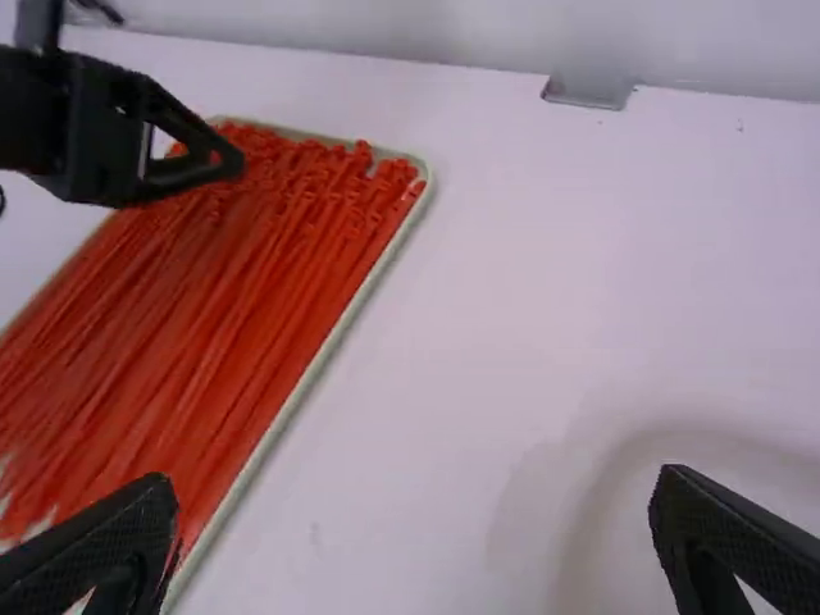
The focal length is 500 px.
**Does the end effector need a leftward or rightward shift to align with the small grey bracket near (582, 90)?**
Right

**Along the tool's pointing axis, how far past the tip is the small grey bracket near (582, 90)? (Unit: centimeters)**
Roughly 36.2 centimeters

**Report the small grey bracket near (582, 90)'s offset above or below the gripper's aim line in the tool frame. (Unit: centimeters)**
5.9 centimeters up

